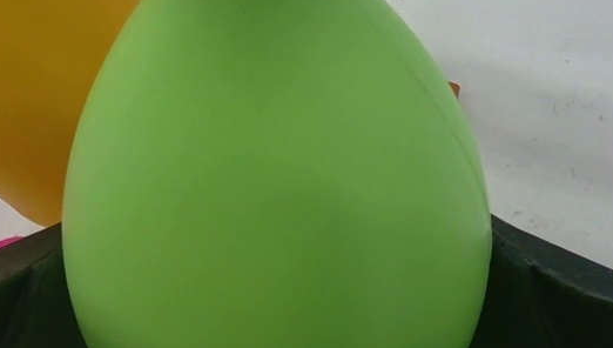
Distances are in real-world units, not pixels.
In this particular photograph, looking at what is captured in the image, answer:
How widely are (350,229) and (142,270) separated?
3.1 cm

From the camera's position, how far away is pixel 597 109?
353 millimetres

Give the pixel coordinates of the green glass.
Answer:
(280,208)

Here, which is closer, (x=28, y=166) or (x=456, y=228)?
(x=456, y=228)

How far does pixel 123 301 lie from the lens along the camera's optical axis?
7.9cm

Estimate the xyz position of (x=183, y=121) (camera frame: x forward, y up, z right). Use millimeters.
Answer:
(72, 7, -17)

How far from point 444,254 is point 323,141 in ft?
0.09

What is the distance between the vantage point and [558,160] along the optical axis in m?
0.34

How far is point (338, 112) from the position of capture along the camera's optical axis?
72mm

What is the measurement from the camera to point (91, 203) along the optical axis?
80 millimetres

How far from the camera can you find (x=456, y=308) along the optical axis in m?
0.09

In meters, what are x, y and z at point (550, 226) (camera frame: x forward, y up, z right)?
(0.319, -0.032, 0.150)

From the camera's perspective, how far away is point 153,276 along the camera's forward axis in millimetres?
76

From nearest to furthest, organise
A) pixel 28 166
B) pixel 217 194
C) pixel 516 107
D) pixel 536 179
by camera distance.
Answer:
pixel 217 194 → pixel 28 166 → pixel 536 179 → pixel 516 107

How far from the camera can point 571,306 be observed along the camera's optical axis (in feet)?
0.25

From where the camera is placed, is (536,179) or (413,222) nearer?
(413,222)
